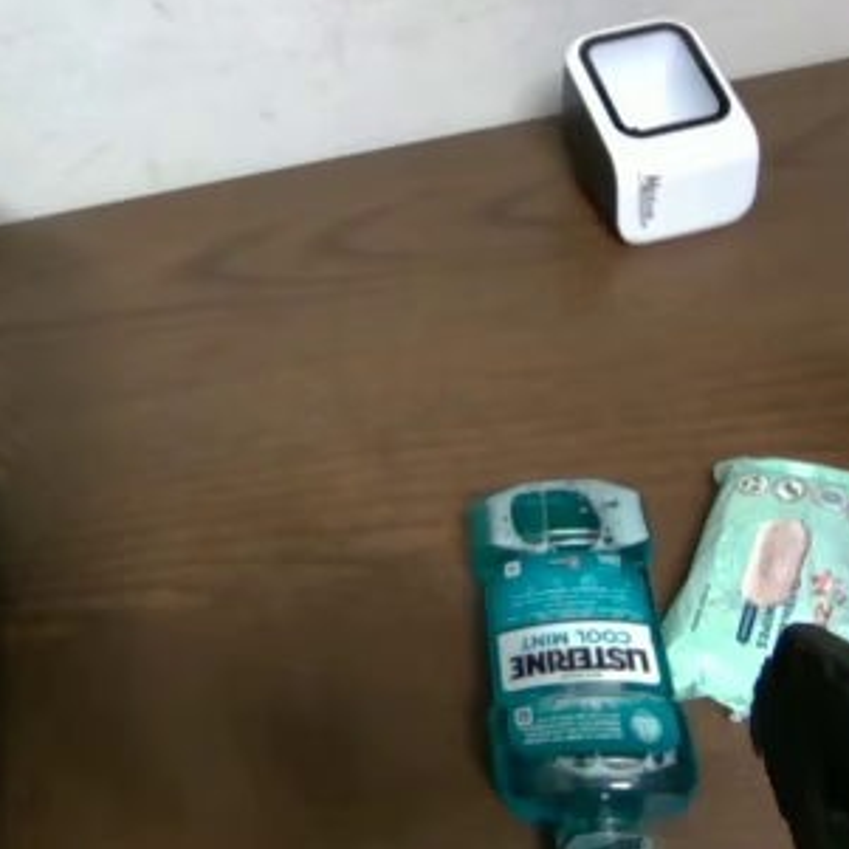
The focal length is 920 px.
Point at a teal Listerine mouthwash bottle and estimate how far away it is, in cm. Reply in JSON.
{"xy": [596, 771], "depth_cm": 31.3}
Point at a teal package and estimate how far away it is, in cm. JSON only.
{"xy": [808, 520], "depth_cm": 37.4}
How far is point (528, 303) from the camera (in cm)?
53.5
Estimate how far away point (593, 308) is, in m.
0.524
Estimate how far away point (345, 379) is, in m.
0.514
